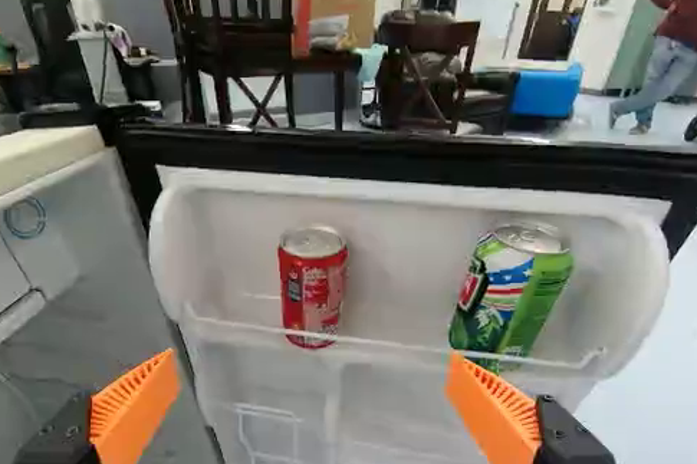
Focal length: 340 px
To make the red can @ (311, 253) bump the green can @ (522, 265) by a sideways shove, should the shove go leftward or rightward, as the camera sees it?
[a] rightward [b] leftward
a
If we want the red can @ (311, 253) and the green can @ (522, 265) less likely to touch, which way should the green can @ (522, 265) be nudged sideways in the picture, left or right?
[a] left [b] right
b
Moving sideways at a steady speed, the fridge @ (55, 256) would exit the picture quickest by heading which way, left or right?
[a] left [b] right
a
